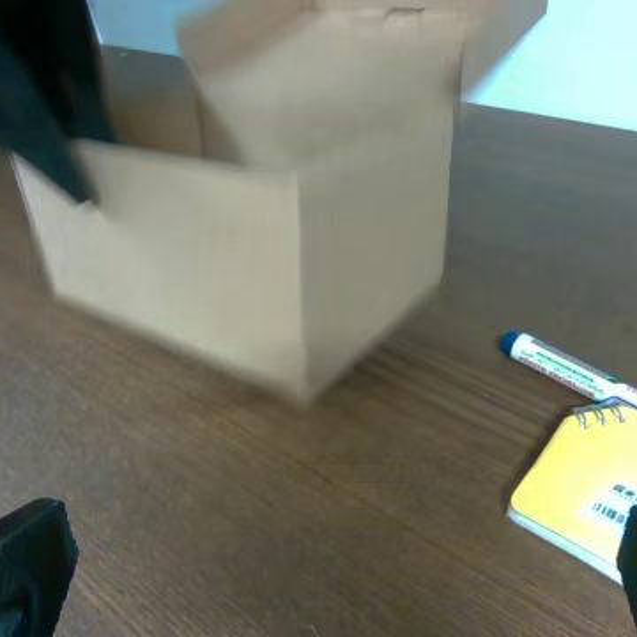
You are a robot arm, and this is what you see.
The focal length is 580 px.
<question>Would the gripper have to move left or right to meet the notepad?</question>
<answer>right</answer>
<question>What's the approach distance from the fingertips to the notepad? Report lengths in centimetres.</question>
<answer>about 13.7 cm</answer>
